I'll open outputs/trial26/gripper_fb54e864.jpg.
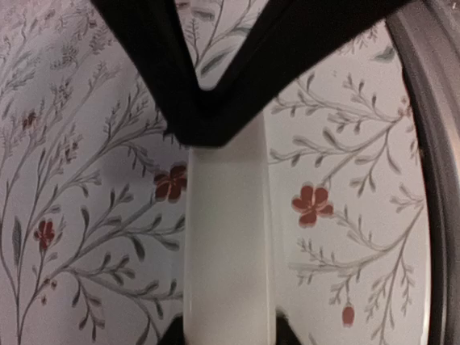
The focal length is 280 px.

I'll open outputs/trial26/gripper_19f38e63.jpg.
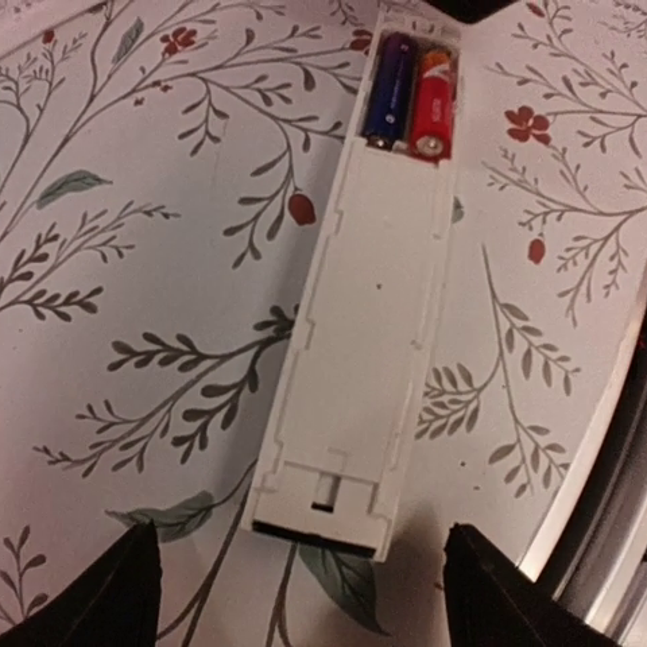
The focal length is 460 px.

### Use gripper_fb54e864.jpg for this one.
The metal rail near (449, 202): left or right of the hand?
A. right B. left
A

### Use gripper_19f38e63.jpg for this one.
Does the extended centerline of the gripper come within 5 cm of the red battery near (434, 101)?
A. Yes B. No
B

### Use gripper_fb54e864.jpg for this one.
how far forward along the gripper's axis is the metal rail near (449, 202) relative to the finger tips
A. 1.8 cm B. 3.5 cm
B

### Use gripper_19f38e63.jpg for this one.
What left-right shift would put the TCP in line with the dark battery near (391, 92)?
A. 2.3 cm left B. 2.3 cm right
B

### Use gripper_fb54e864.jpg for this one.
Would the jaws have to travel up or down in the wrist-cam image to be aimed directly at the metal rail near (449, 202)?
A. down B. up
B

